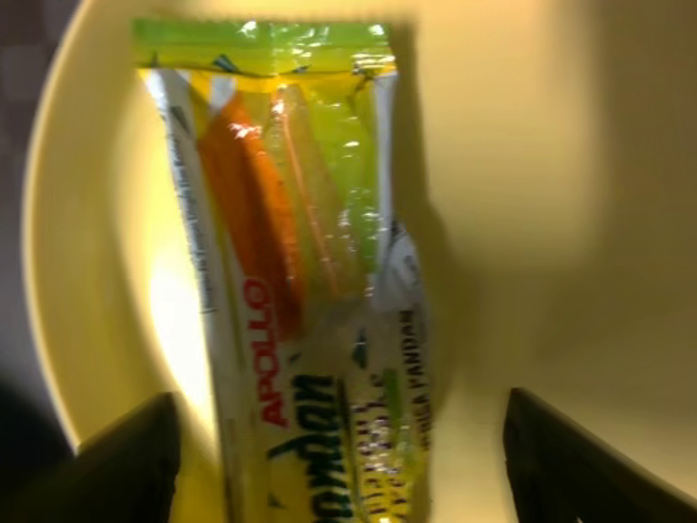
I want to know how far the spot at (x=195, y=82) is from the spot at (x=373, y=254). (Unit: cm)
5.0

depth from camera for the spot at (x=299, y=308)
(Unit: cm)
10.0

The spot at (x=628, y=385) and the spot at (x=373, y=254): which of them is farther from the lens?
spot at (x=628, y=385)

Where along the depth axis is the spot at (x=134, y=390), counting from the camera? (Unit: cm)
10.9

